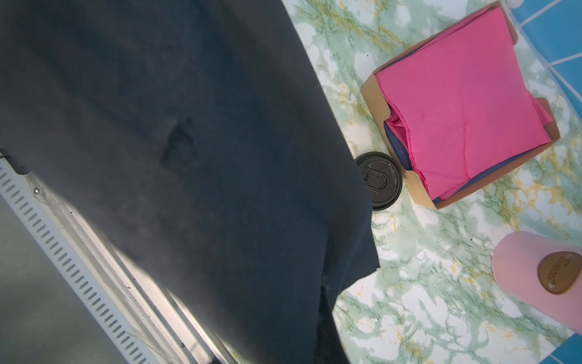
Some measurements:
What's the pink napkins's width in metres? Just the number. 0.199
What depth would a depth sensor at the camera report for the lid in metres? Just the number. 0.322
